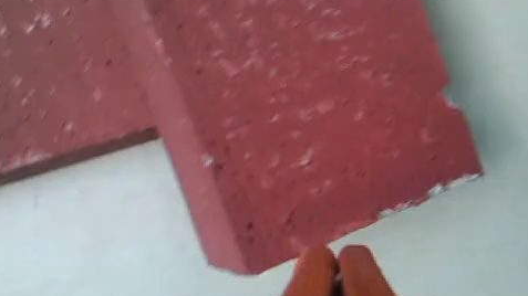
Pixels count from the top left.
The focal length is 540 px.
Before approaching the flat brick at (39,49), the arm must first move 12.2 centimeters left and 2.9 centimeters up.
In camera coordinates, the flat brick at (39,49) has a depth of 22.7 centimeters.
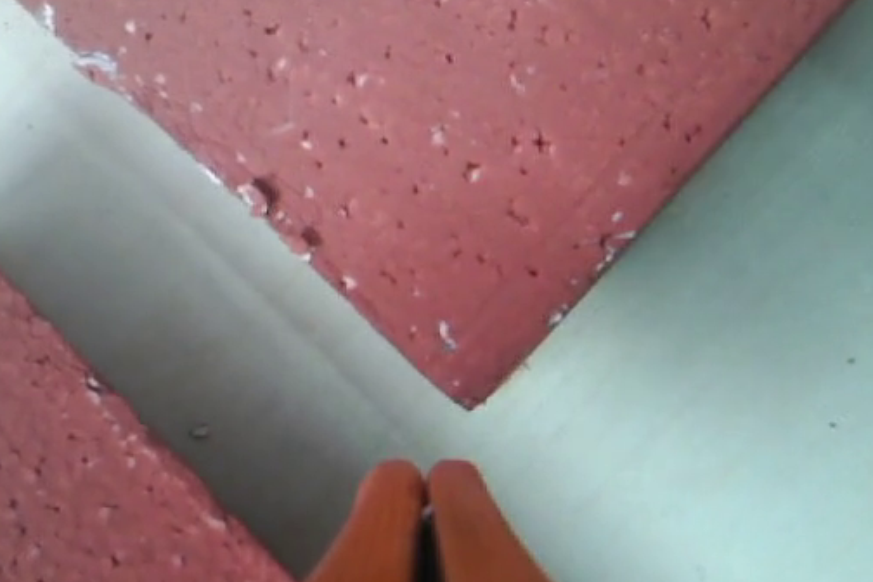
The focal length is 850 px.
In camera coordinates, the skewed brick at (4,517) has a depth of 13.3 centimeters.
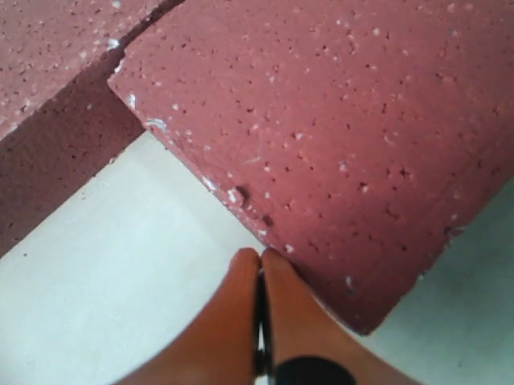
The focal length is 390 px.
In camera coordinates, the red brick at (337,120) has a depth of 11.9 centimeters.
